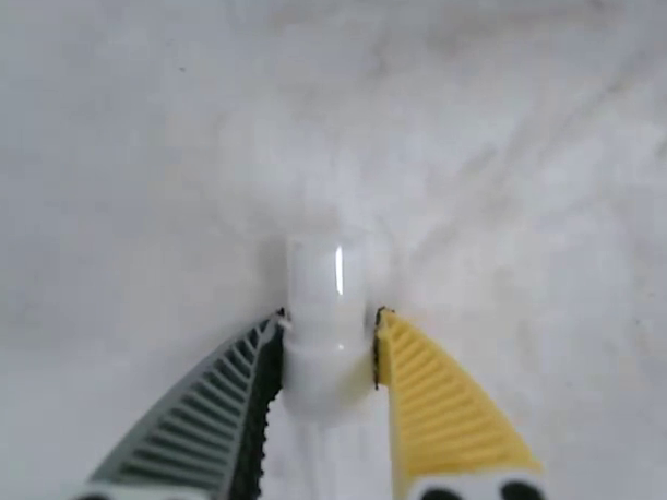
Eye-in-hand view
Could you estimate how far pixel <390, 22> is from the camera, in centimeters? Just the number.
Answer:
11.5
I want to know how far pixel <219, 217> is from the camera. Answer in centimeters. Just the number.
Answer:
12.3
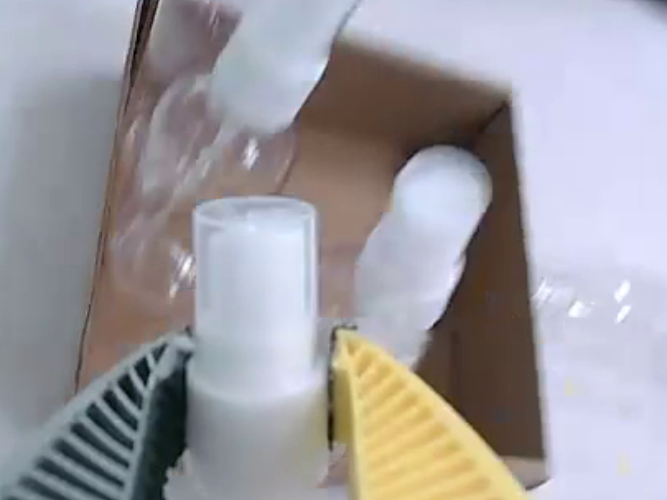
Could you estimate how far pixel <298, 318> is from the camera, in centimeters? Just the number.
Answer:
11.5
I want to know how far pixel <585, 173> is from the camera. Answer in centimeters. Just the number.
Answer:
44.8
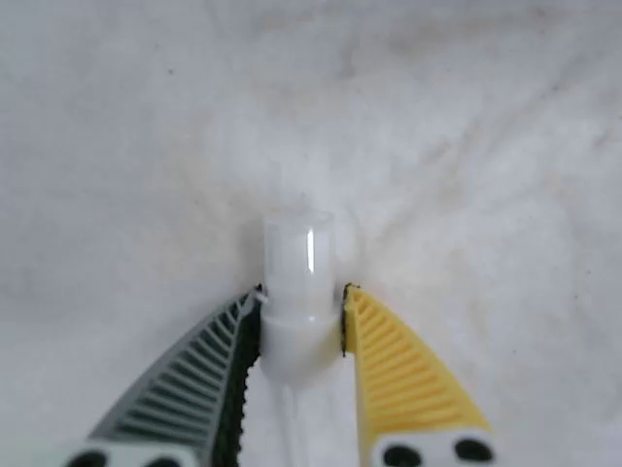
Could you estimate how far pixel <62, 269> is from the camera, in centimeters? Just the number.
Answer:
12.7
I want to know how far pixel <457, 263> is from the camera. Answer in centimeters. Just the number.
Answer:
13.4
